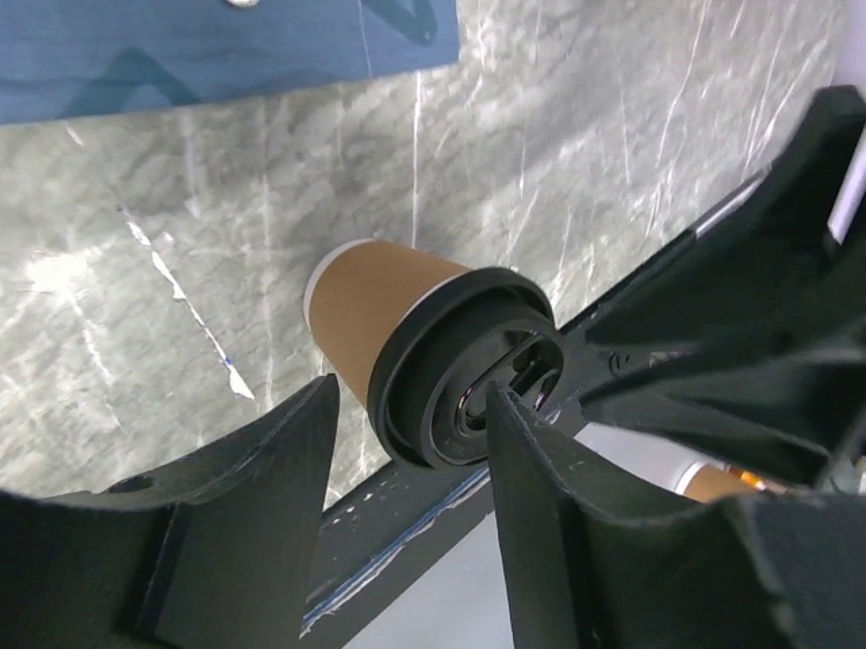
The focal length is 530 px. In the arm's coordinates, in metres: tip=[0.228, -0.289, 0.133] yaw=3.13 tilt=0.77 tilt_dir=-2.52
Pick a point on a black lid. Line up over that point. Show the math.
Black lid: at (482, 330)
Spot straight below the gripper: (252, 270)
Gap right in the picture ≈ 0.039 m
Gap up in the picture ≈ 0.002 m
Picture right, in the arm's axes = (cos(yaw), sin(yaw)) = (cos(3.13), sin(3.13)) = (-1.000, 0.012)
Picture up, in the arm's axes = (-sin(yaw), cos(yaw)) = (-0.012, -1.000)
Move = gap right × picture right + gap up × picture up = 0.039 × (-1.000, 0.012) + 0.002 × (-0.012, -1.000) = (-0.039, -0.002) m
New position = tip + move = (0.228, -0.289) + (-0.039, -0.002) = (0.189, -0.291) m
Distance to move = √((-0.039)² + (-0.002)²) = 0.039 m
Lined up already (within 0.02 m)? 0.039 ≥ 0.02, so no
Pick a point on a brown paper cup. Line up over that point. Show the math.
Brown paper cup: at (366, 287)
Spot straight below the gripper: (252, 270)
Gap right in the picture ≈ 0.029 m
Gap up in the picture ≈ 0.001 m
Picture right, in the arm's axes = (cos(yaw), sin(yaw)) = (cos(3.13), sin(3.13)) = (-1.000, 0.012)
Picture up, in the arm's axes = (-sin(yaw), cos(yaw)) = (-0.012, -1.000)
Move = gap right × picture right + gap up × picture up = 0.029 × (-1.000, 0.012) + 0.001 × (-0.012, -1.000) = (-0.029, -0.001) m
New position = tip + move = (0.228, -0.289) + (-0.029, -0.001) = (0.199, -0.290) m
Distance to move = √((-0.029)² + (-0.001)²) = 0.029 m
Lined up already (within 0.02 m)? 0.029 ≥ 0.02, so no
